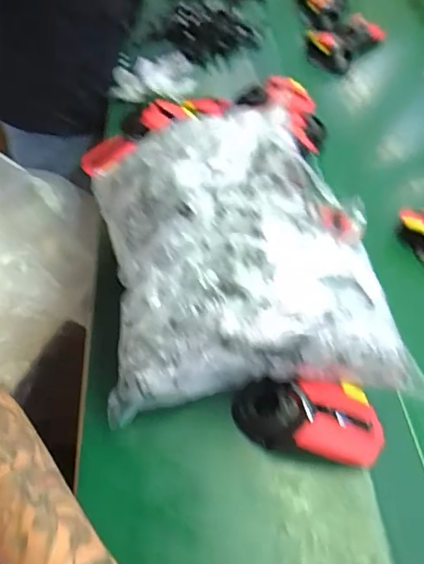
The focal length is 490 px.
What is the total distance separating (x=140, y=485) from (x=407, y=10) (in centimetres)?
127.9

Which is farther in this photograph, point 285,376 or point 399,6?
point 399,6

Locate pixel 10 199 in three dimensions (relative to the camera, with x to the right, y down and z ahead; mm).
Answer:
(-306, -124, 695)

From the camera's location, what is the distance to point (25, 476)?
1.013 ft

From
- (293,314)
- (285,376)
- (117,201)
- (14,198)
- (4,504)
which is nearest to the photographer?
(4,504)

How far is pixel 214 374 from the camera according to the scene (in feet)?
1.387

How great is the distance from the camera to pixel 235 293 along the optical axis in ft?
1.311

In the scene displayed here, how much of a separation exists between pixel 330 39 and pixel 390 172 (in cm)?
52.7

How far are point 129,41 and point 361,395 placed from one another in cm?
72.4

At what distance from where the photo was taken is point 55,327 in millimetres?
673

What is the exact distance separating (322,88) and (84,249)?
1.716ft

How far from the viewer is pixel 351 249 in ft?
1.463

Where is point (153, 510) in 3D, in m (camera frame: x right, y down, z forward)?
(-0.051, 0.190, 0.399)

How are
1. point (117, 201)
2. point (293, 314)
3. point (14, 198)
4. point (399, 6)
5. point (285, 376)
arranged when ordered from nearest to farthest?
point (293, 314) < point (285, 376) < point (117, 201) < point (14, 198) < point (399, 6)

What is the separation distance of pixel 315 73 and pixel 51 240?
565mm

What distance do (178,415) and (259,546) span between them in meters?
0.126

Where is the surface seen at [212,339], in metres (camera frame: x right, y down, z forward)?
(-0.004, 0.048, 0.406)

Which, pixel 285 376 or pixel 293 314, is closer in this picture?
pixel 293 314

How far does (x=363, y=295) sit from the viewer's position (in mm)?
423

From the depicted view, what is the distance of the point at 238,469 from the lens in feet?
1.409

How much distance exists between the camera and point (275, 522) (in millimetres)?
405

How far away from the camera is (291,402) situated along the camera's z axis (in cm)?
43.5

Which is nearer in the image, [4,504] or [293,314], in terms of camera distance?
[4,504]
